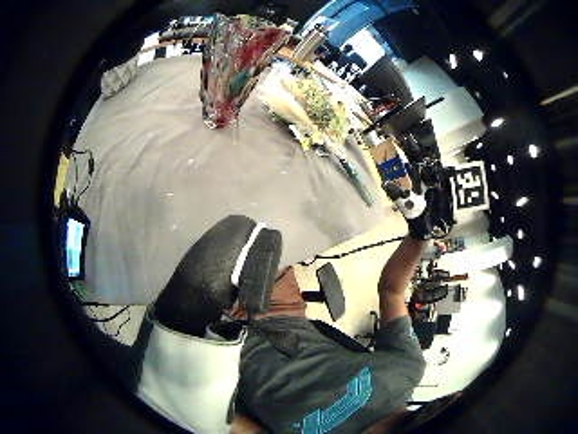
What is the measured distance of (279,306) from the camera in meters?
0.317
